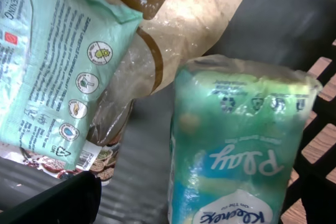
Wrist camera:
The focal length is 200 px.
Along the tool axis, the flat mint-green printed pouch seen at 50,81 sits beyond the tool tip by 6.0 cm.
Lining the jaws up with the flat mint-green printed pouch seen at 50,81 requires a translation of 9.6 cm left and 3.1 cm up.
